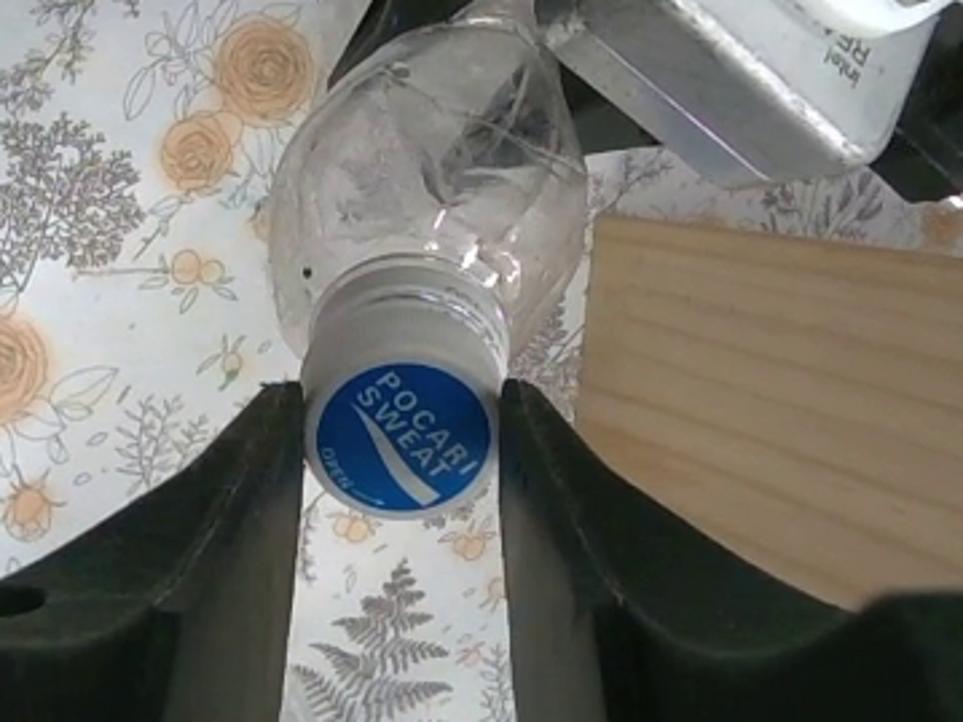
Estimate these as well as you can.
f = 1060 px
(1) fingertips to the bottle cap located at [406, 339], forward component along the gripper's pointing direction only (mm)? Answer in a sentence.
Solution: Counting only the direction the gripper points, the bottle cap located at [406, 339] is ahead of the jaw tips by 5 mm.
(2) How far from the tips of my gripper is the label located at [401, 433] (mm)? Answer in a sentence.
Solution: The label located at [401, 433] sits 4 mm from the gripper's fingertips.
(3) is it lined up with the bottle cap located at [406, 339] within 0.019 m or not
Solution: yep
